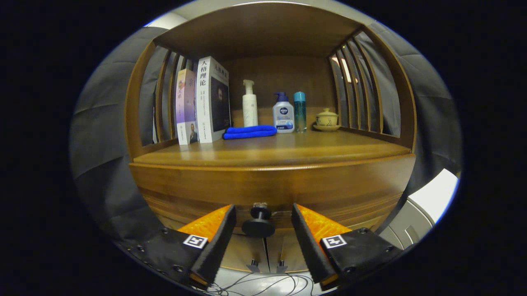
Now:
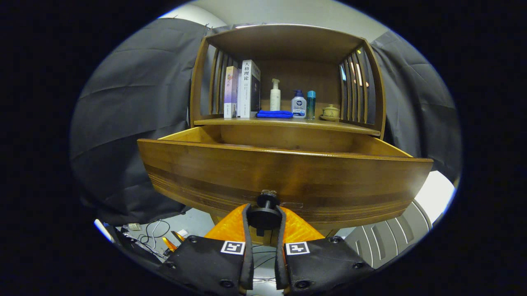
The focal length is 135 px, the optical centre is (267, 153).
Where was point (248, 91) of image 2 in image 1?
[207, 103]
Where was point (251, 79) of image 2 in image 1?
[210, 83]
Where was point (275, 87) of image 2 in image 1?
[248, 91]
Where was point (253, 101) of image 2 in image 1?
[217, 116]
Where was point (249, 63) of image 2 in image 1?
[207, 61]
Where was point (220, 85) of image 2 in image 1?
[171, 98]
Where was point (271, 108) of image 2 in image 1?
[246, 123]
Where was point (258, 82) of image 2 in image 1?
[224, 87]
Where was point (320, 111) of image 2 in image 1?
[312, 119]
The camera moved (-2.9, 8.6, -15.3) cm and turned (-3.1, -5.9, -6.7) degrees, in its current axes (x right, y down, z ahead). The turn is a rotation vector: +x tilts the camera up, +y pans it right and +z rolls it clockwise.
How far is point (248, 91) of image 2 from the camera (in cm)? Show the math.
Same point in image 1: (207, 103)
Lens distortion: too large to triangulate
Estimated depth ≈ 42.7 cm
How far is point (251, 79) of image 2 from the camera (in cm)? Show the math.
Same point in image 1: (210, 83)
Lens distortion: too large to triangulate
Estimated depth ≈ 41.7 cm
